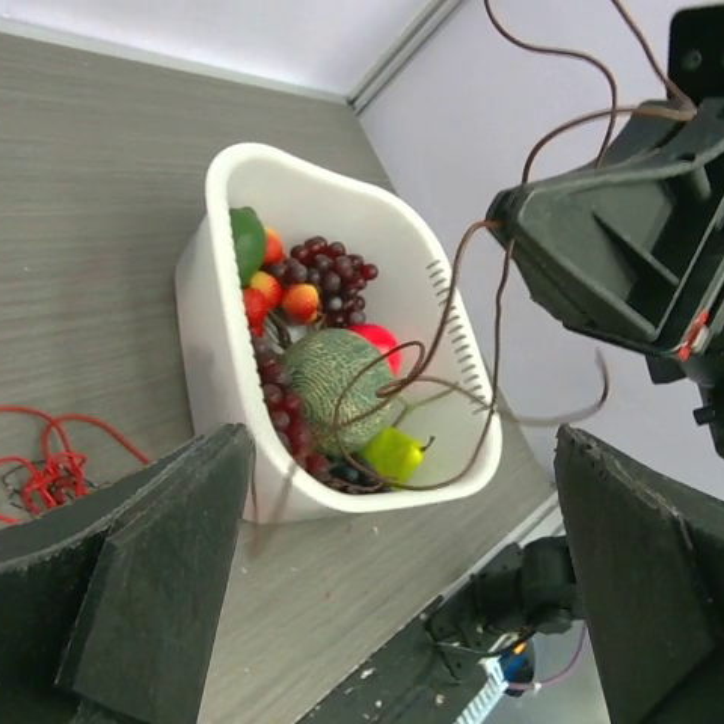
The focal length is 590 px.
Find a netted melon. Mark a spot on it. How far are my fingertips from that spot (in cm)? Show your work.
Where the fingertips would meet: pixel (401, 437), depth: about 14.9 cm
Netted melon: pixel (328, 358), depth: about 52.6 cm
Ahead = object depth - fingertip depth = 52.6 - 14.9 = 37.7 cm
Right of the fingertips: about -7.3 cm
Down from the fingertips: about -2.4 cm
Total distance = sqrt(ahead^2 + right^2 + down^2) = sqrt(37.7^2 + (-7.3)^2 + (-2.4)^2) = 38.5 cm
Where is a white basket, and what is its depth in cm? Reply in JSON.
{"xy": [300, 199], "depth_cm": 60.3}
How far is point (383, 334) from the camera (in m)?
0.65
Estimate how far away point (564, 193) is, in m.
0.19
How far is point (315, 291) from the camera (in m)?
0.60
